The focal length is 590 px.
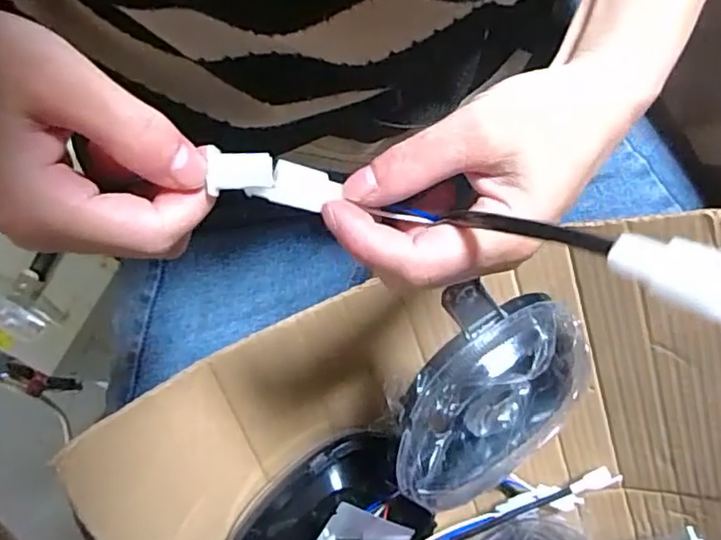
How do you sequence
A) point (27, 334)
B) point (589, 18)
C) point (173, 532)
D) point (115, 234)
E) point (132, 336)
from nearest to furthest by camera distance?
1. point (115, 234)
2. point (589, 18)
3. point (173, 532)
4. point (132, 336)
5. point (27, 334)

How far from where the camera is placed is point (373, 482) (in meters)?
0.376

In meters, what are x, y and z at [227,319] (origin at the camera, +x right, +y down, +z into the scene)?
(-0.084, 0.031, 0.382)

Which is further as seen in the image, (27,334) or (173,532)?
(27,334)

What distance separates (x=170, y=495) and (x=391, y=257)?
23.6 centimetres

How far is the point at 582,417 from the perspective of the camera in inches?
16.20

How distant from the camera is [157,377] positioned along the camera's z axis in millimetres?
373

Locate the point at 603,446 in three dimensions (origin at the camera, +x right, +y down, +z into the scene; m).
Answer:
(0.176, 0.128, 0.412)

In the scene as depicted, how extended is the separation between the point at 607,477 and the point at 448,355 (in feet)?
0.733

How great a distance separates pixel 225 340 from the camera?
14.98 inches

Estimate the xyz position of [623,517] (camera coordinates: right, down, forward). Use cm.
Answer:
(20.2, 19.1, 43.7)

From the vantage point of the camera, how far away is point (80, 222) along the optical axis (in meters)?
0.176

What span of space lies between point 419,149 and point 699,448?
316mm

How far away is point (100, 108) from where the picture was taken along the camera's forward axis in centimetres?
17.2

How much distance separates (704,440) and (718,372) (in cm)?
5.7

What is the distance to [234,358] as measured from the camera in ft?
1.176

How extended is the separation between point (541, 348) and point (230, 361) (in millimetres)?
185

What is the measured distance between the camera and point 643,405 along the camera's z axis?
382 millimetres

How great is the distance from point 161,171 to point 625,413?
345 mm

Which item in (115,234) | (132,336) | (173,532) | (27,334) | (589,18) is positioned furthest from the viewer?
(27,334)

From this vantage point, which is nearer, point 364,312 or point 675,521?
point 364,312

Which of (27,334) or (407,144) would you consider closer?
(407,144)

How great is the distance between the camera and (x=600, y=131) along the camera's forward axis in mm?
197
